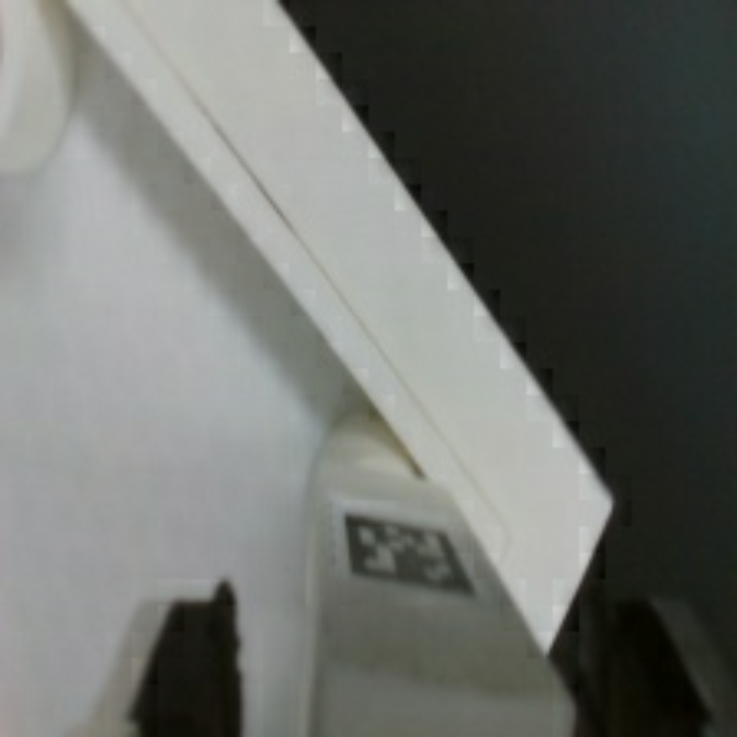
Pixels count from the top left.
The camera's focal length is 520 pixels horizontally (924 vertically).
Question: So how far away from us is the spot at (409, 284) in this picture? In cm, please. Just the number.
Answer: 12.4

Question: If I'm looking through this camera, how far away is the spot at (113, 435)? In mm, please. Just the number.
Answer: 145

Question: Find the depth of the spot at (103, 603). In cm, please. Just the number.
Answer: 15.0

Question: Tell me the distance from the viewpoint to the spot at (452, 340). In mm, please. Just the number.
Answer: 127

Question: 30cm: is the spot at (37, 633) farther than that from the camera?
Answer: No.

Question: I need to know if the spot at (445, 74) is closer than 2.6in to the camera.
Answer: No.

